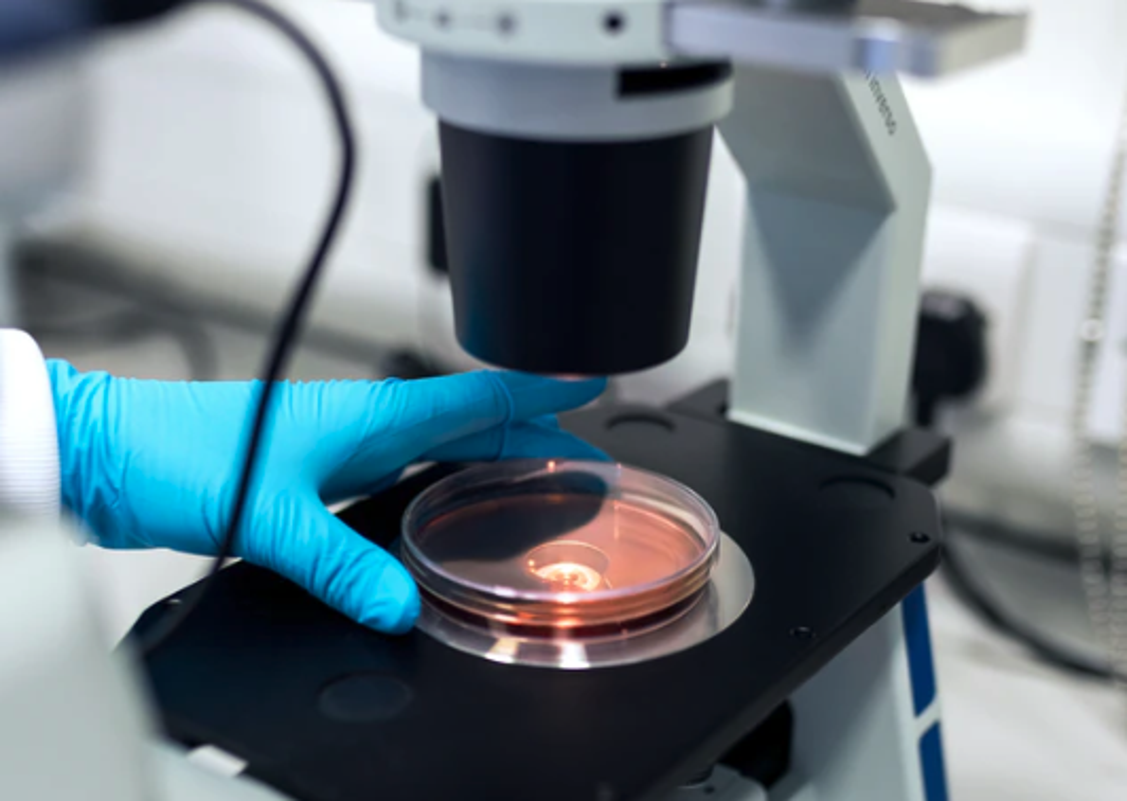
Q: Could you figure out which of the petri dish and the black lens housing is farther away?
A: The petri dish.
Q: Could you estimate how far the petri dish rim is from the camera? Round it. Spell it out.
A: Twenty-three inches.
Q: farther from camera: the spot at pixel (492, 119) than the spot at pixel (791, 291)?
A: No.
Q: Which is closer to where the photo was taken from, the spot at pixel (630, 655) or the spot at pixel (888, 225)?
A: The spot at pixel (630, 655).
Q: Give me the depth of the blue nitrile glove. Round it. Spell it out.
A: Twenty-five inches.
